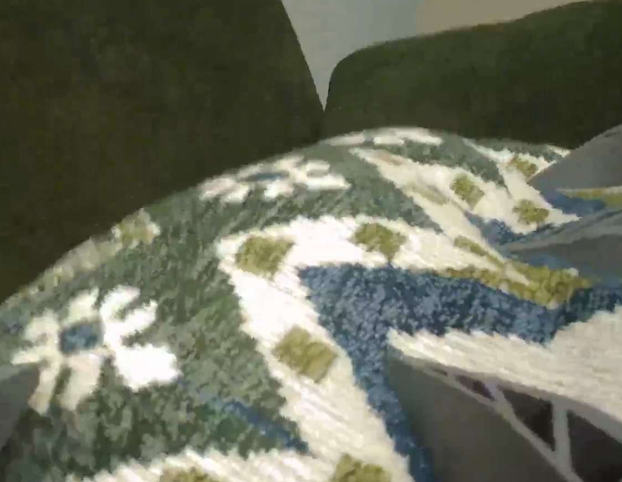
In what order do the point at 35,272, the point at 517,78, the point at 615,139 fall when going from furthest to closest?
the point at 517,78, the point at 35,272, the point at 615,139

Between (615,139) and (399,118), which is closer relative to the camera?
(615,139)

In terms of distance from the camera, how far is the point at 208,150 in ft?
1.984

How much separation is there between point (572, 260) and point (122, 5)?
0.573 m

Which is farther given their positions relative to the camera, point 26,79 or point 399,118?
point 399,118

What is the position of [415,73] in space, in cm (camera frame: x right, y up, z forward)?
(11.4, 17.5, 57.4)

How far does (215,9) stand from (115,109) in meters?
0.224

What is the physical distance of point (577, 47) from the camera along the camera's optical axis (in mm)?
490

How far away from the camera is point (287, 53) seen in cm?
74.3

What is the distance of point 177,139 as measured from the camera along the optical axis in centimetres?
58.0

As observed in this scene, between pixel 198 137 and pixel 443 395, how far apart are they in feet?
1.779

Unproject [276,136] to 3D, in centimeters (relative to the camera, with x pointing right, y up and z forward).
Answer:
(-3.7, 13.1, 67.6)

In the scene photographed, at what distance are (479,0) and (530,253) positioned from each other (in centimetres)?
157.9

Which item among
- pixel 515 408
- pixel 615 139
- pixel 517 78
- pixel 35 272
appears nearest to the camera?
pixel 515 408

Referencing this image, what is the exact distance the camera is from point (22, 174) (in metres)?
0.462

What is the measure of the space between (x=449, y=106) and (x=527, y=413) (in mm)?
483

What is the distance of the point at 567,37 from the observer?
1.646ft

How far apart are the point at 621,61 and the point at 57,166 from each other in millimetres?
517

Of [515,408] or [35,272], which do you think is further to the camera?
[35,272]

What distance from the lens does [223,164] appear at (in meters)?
0.613

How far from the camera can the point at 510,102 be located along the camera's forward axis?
50.3 centimetres

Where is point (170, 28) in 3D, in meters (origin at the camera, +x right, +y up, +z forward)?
(-0.160, 0.254, 0.610)

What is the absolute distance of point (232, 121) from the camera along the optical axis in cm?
63.5
